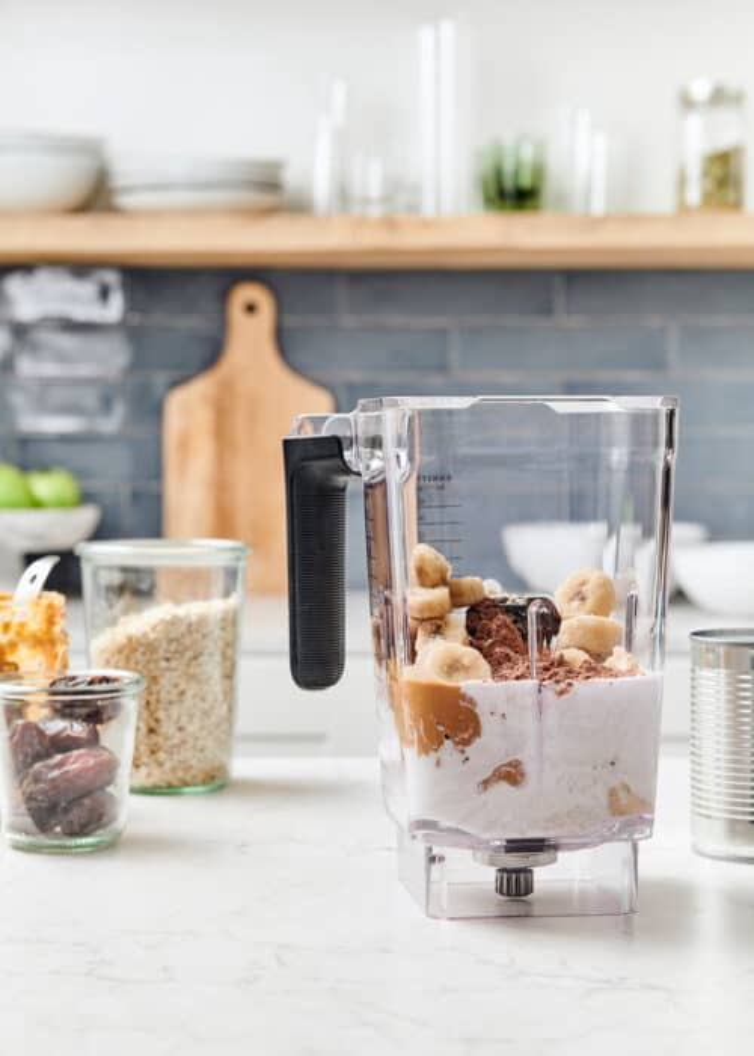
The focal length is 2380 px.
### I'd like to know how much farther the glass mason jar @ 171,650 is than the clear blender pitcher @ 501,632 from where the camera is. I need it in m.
about 0.26 m

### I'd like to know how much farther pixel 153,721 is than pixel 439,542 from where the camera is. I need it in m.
about 0.24 m

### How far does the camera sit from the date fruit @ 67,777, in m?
about 1.20 m

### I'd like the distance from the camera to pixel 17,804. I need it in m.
about 1.21 m

